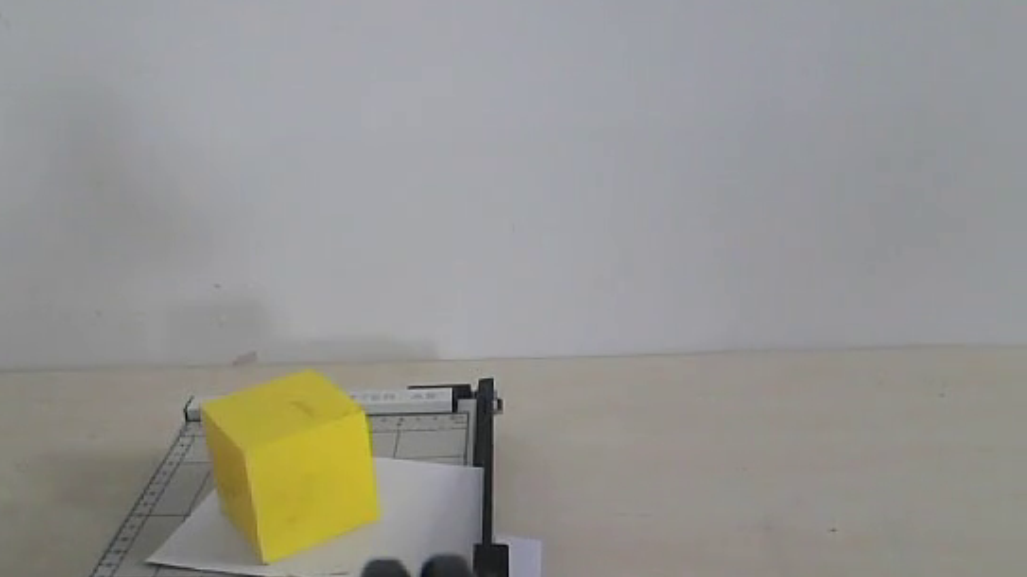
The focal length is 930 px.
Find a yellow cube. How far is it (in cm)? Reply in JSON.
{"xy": [290, 441], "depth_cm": 41.9}
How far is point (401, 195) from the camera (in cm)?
66.8
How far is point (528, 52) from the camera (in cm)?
61.4
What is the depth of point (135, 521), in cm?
48.0
